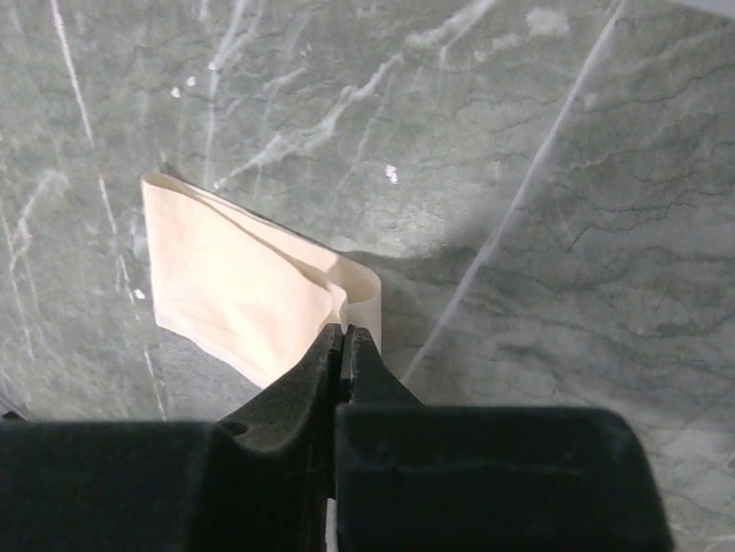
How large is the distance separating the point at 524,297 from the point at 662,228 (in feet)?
0.12

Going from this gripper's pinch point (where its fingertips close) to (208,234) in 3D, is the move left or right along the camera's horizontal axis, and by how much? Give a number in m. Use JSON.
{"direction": "left", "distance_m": 0.059}

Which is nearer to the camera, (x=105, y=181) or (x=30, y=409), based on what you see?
(x=105, y=181)

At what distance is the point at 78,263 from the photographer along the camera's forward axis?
29.1 cm

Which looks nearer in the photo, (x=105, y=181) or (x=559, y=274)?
(x=559, y=274)

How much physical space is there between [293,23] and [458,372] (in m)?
0.11

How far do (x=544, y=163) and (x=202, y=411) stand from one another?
228 millimetres

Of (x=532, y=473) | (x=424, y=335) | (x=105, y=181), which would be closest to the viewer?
(x=532, y=473)

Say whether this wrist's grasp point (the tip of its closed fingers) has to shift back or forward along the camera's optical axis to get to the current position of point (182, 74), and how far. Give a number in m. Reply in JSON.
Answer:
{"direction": "forward", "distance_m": 0.024}

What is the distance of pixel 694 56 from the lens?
92mm

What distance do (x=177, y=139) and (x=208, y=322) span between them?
83 millimetres

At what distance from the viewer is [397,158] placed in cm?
13.8

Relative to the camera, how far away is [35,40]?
0.719 ft

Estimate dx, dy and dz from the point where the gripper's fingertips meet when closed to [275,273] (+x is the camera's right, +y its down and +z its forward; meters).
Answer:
(-0.029, -0.019, 0.037)

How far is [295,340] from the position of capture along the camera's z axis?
0.20 metres

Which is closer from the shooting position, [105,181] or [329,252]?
[329,252]

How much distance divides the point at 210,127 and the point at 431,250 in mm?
93

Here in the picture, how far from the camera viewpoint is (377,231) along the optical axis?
0.15 meters

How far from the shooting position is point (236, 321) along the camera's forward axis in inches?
8.47

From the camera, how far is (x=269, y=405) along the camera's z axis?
8.7 cm

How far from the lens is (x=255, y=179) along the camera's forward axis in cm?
17.5

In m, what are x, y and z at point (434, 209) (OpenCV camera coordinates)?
(0.019, -0.018, 0.138)

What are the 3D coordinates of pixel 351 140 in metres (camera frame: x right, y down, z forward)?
(-0.005, -0.039, 0.144)

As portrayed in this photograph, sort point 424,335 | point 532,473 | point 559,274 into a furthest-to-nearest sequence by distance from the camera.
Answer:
1. point 424,335
2. point 559,274
3. point 532,473

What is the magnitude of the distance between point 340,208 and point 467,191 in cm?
4.4

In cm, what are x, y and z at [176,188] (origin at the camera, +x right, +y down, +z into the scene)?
(-7.8, -3.6, 20.1)

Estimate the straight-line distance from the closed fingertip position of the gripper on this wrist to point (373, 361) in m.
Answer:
0.04
